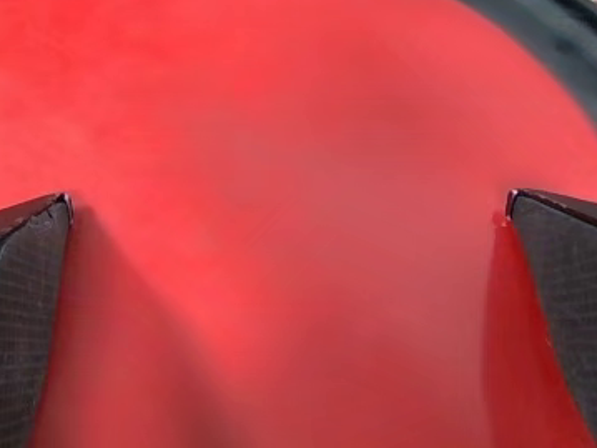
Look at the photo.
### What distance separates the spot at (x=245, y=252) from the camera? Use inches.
4.0

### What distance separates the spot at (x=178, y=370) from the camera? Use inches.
3.7

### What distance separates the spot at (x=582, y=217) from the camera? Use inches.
3.4

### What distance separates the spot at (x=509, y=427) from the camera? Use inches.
3.7

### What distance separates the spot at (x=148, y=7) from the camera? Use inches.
4.8

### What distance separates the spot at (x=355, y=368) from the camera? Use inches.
3.8

